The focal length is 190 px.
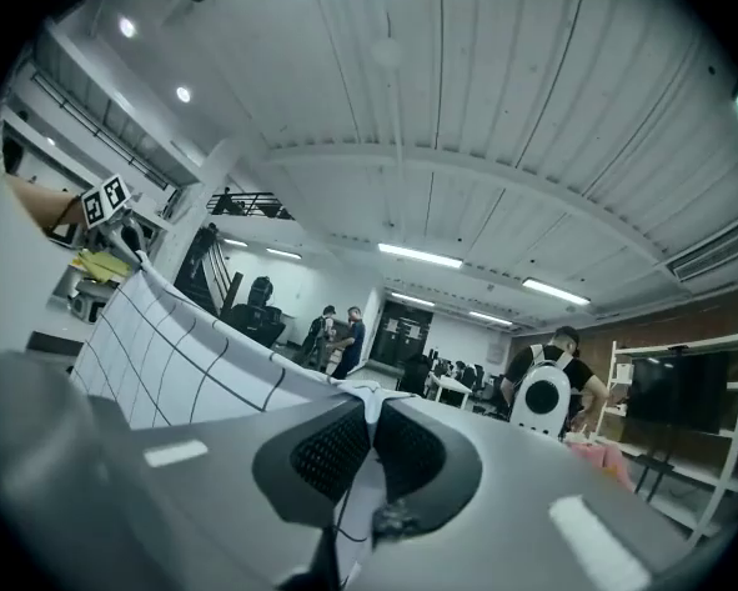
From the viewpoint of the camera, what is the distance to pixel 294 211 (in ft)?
8.965

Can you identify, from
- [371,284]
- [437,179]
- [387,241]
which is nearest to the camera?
[437,179]

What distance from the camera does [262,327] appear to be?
57.63 inches

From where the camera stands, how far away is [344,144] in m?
1.545

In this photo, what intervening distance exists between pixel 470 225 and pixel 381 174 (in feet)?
4.043

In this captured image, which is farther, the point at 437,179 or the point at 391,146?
the point at 437,179

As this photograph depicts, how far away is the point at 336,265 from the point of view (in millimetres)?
4730

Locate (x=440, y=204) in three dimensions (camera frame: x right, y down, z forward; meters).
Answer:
(0.808, -1.051, 1.960)

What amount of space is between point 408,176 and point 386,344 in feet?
14.764

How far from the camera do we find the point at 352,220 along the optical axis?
2.904 metres

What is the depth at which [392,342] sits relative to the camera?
5319 millimetres

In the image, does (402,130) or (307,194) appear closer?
(402,130)

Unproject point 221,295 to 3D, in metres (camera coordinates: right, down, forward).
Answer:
(-3.693, -0.021, 4.057)

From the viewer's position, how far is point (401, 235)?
2.757 m

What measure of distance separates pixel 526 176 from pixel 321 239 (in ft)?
10.860

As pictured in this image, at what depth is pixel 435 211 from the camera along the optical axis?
6.907 ft

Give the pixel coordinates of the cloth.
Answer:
(160, 345)

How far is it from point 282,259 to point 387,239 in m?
3.209
